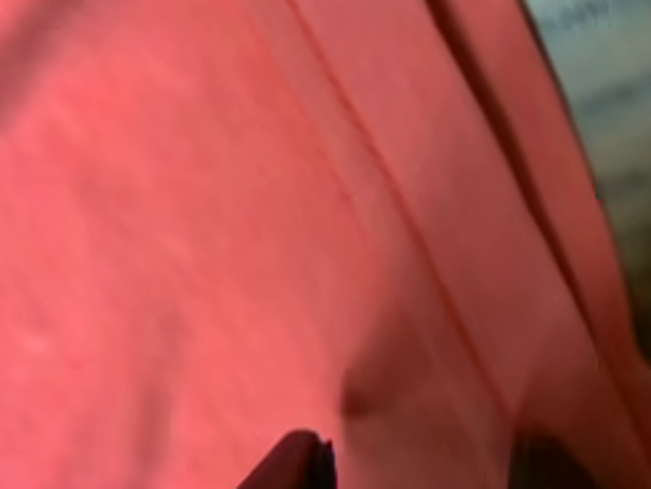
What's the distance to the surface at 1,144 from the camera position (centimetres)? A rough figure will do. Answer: 12 cm.
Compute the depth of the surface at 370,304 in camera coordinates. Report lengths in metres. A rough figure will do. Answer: 0.11 m.
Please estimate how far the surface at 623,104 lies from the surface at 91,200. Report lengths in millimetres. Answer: 68 mm.
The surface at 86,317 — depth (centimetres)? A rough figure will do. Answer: 12 cm.
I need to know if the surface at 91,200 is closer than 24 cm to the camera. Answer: Yes.
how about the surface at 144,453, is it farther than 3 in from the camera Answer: Yes.
